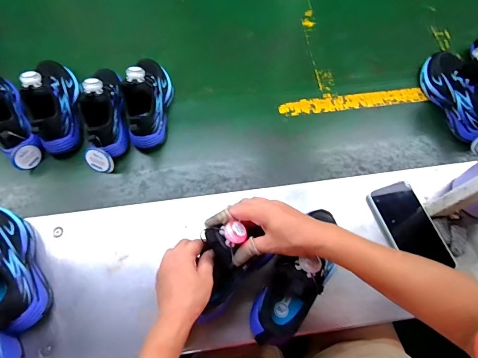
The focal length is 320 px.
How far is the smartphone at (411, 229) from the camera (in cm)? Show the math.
Edges: (400, 181), (451, 267)
Real span across the view ≈ 16.6 cm
Span in the image = √((451 - 400)² + (267 - 181)²) = 100 px
Depth = focal length × real span / span in the image = 320 × 16.6 / 100 = 53.1 cm
